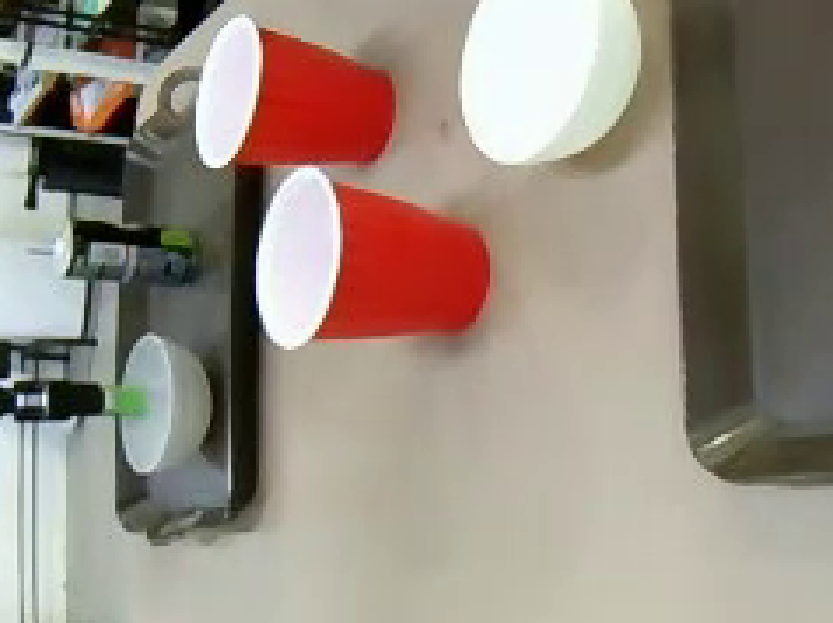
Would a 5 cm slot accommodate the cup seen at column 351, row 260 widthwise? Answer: no
